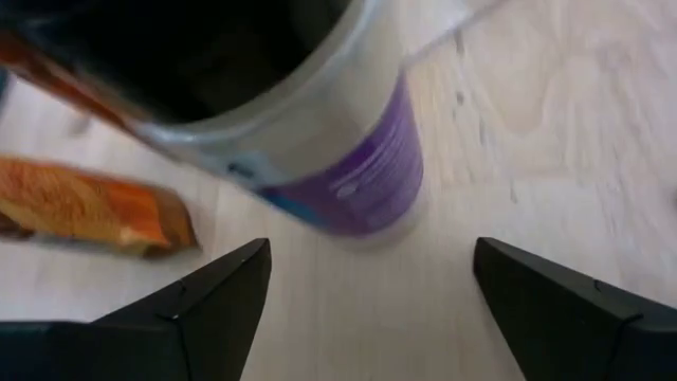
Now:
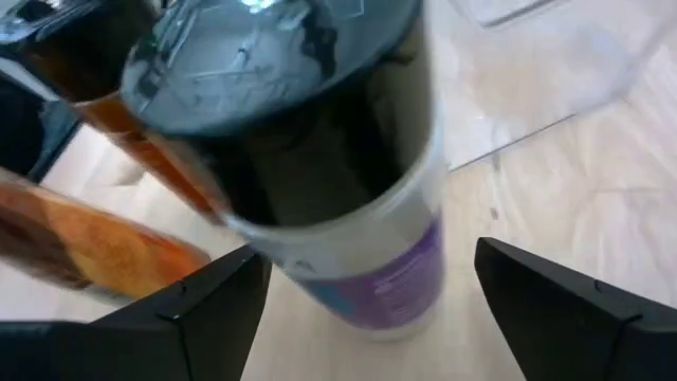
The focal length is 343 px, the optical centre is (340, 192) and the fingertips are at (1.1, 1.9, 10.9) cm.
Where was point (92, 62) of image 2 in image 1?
out of view
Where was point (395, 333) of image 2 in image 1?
[377, 239]
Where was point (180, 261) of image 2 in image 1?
[140, 200]
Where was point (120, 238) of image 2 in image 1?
[55, 183]
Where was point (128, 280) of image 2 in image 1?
[77, 223]
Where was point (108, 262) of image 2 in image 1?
[47, 208]
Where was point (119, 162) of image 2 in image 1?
[62, 115]
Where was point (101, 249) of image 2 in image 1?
[33, 195]
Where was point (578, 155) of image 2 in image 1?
[547, 17]
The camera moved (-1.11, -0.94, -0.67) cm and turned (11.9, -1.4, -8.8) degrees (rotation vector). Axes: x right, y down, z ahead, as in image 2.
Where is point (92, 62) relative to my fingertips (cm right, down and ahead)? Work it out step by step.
Same point in image 1: out of view, so can't triangulate
Depth ≈ 10.2 cm
Right of the camera = (x - centre x) * depth / focal length = (92 - 340) * 10.2 / 343 = -7.4 cm
Down from the camera = (y - centre y) * depth / focal length = (62 - 192) * 10.2 / 343 = -3.9 cm
Offset = (right, down, depth) - fingertips = (-7.4, -3.9, 10.2) - (1.1, 1.9, 10.9) = (-8.5, -5.8, -0.7) cm
Between the fingers? no
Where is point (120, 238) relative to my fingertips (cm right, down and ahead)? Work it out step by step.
Same point in image 1: (55, 183)
Lens distortion: small
Corrected for the turn = (55, 183) rotated by (-11.9, 1.4, 8.8) degrees = (67, 211)
Parallax in x = 67 - 120 = -53 px
Pixels from centre = 67 - 340 = -273 px
Depth = (focal length * move right - pixels from centre * move ahead) / parallax = (343 * (-1.11) - (-273) * (-0.67)) / (-53) = (-380.73 - 182.91) / (-53) = -563.64 / (-53) = 10.6 cm
Right of the camera = (x - centre x) * depth / focal length = (120 - 340) * 10.6 / 343 = -6.8 cm
Down from the camera = (y - centre y) * depth / focal length = (238 - 192) * 10.6 / 343 = 1.4 cm
Offset = (right, down, depth) - fingertips = (-6.8, 1.4, 10.6) - (1.1, 1.9, 10.9) = (-7.9, -0.5, -0.3) cm
Between the fingers? no
